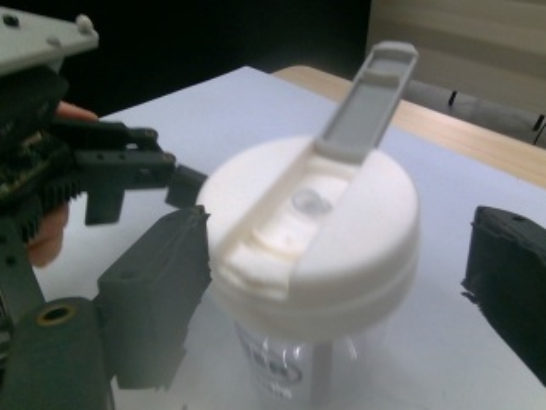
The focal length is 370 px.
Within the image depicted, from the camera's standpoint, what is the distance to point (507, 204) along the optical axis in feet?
0.921

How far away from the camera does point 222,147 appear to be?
0.380 meters

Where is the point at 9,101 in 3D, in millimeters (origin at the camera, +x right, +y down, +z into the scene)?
(-89, -35, 132)

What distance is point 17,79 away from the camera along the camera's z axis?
0.138m

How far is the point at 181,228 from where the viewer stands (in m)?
0.085

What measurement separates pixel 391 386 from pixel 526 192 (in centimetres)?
20.9

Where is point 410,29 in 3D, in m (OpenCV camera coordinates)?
(0.526, -0.670, 1.373)

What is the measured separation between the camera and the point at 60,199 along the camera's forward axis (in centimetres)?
16.9

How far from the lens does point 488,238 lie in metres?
0.084

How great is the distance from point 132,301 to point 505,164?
15.50 inches

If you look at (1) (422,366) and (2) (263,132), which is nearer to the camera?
(1) (422,366)

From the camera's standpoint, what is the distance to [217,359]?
0.682ft

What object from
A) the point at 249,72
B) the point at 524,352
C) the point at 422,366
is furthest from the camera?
the point at 249,72

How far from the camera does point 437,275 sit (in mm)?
235

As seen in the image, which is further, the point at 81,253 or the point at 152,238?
the point at 81,253

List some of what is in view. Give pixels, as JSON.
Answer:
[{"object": "grey flip cap", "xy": [369, 98]}]

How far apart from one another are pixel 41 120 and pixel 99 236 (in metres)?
0.160

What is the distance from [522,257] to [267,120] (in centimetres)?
36.4
